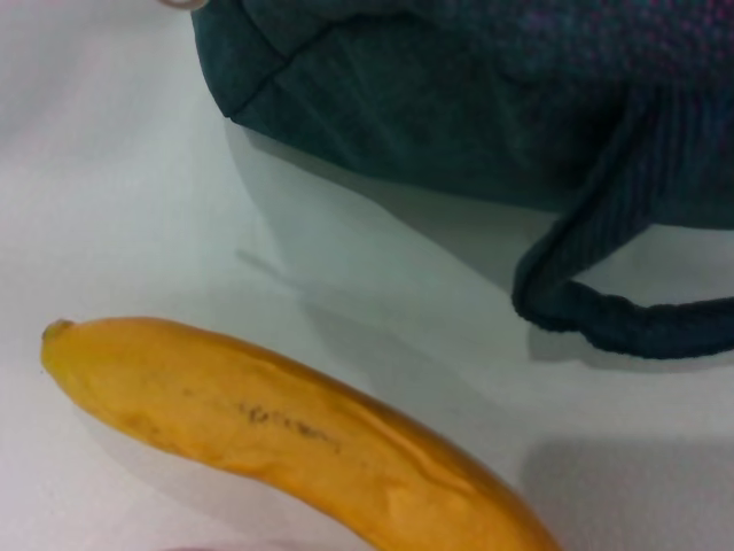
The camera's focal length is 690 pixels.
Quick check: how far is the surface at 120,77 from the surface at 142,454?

I'd say 12.9 centimetres.

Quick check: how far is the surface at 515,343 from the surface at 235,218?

I'd say 10.0 centimetres.

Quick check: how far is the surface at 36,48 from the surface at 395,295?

I'd say 15.1 centimetres.

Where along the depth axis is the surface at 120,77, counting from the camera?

Approximately 24.2 centimetres.

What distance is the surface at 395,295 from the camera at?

The surface at 395,295 sits about 22.5 centimetres away.

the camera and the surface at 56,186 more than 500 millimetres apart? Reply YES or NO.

NO

